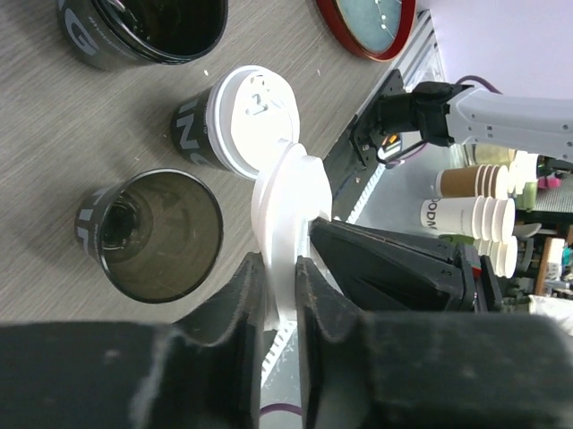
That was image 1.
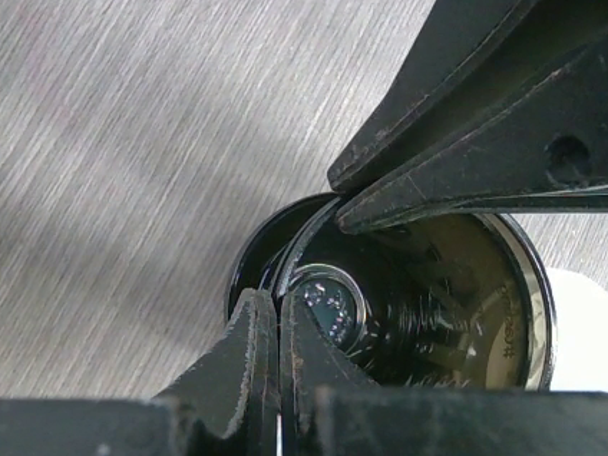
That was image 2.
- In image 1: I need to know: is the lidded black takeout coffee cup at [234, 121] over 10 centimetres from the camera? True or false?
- true
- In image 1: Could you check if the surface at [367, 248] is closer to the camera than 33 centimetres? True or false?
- true
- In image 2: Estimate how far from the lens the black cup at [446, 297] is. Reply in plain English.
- It's 20.2 centimetres away.
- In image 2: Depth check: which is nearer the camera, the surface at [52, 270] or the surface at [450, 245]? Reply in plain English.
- The surface at [450, 245] is closer to the camera.
